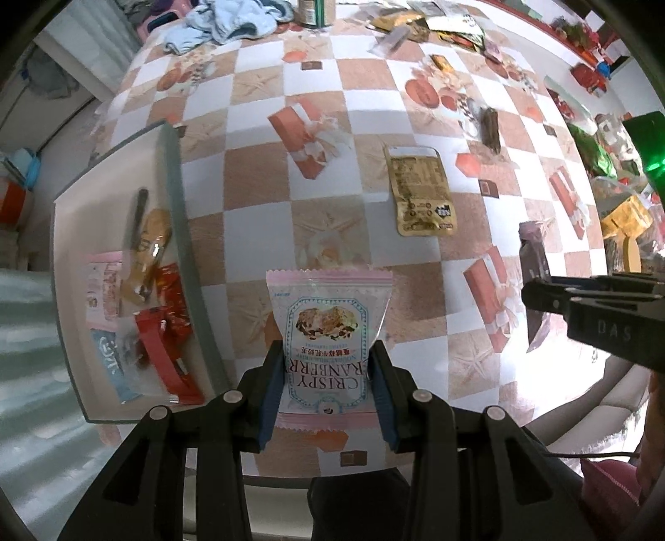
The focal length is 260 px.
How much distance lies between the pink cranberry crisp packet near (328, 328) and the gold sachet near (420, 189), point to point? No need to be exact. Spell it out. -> seventeen centimetres
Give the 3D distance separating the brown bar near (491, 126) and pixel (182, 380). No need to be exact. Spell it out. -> forty-one centimetres
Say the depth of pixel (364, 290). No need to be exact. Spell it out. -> eleven centimetres
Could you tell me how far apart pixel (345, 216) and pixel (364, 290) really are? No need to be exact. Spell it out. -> twelve centimetres
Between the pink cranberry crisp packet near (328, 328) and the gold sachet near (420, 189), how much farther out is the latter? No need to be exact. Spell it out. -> ten centimetres
